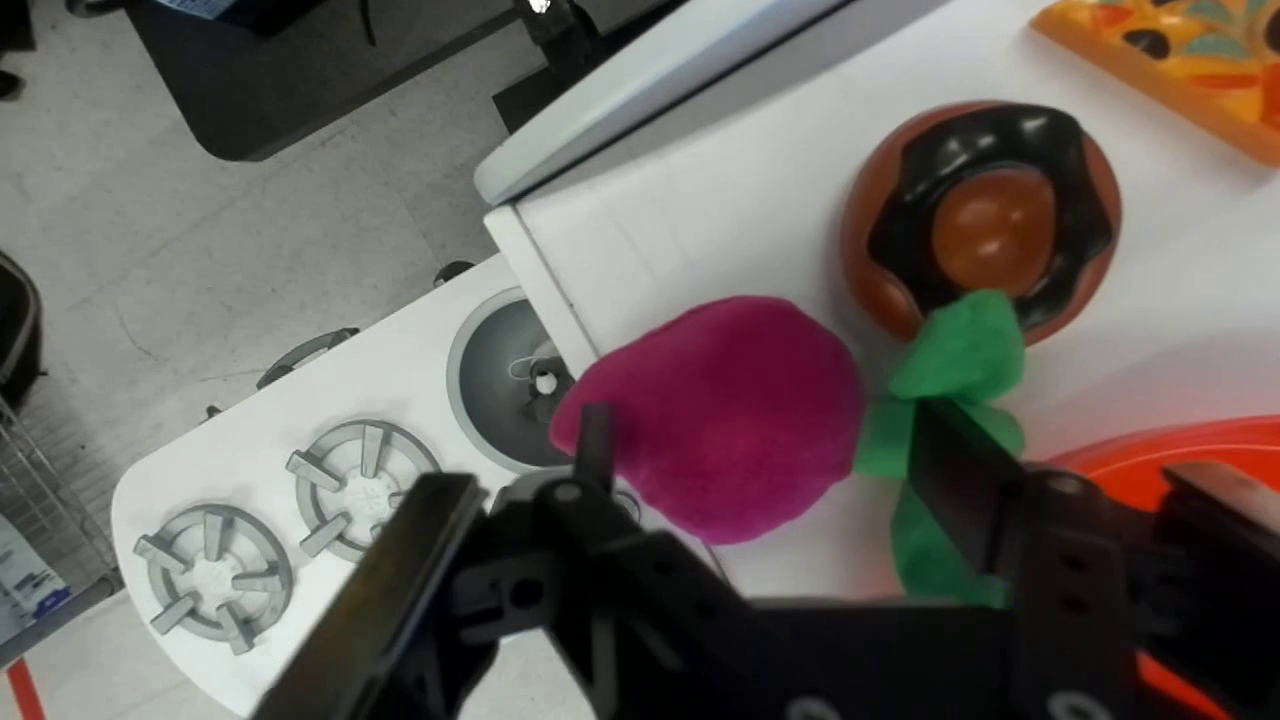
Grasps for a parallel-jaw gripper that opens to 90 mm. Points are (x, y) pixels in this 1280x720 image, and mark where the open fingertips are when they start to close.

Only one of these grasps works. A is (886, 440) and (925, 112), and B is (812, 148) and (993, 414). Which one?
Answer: B

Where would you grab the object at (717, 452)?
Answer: [[712, 242], [927, 482]]

